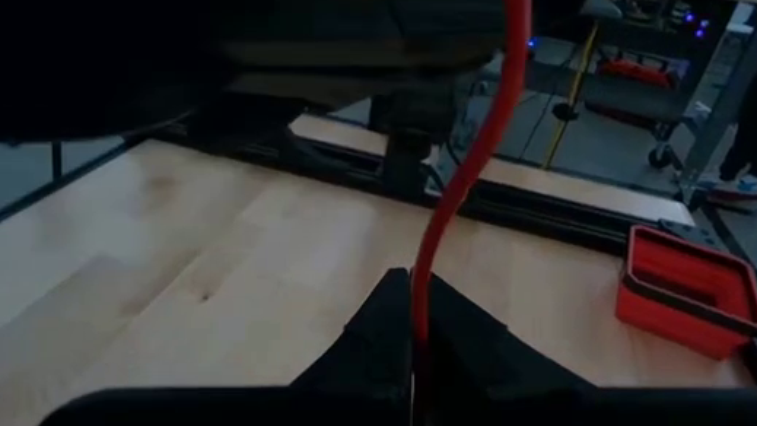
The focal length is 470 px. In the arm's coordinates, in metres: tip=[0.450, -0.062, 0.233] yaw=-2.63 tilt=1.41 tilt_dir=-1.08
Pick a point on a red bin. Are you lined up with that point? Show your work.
Red bin: pixel (709, 315)
Spot straight below the gripper: (412, 287)
Gap right in the image ~ 0.310 m
Gap up in the image ~ 0.216 m (measured in the arm's xy plane; from this camera angle, the point appears below the landing spot)
Image right, in the arm's axes = (cos(yaw), sin(yaw)) = (cos(-2.63), sin(-2.63)) = (-0.872, -0.490)
Image up, in the arm's axes = (-sin(yaw), cos(yaw)) = (0.490, -0.872)
Move = gap right * image right + gap up * image up = 0.310 * (-0.872, -0.490) + 0.216 * (0.490, -0.872) = (-0.164, -0.340) m
Target = tip + move = (0.450, -0.062) + (-0.164, -0.340) = (0.286, -0.402) m
Distance to move = sqrt((-0.164)**2 + (-0.340)**2) = 0.377 m
Lined up (within 0.02 m)? 0.377 >= 0.02, so no
